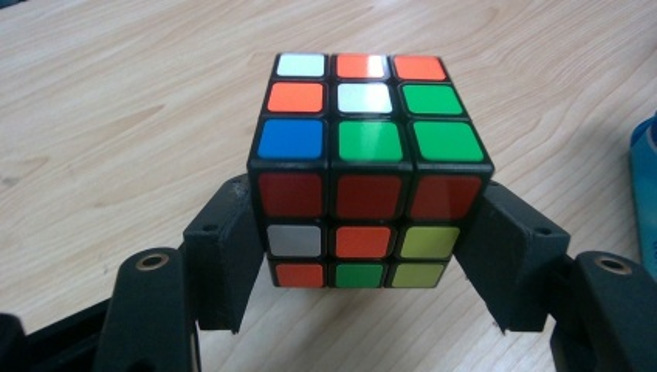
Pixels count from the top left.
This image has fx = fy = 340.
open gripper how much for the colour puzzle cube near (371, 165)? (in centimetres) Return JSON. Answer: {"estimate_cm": 5.4}
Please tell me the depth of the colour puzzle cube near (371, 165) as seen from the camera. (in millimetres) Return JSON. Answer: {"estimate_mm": 74}
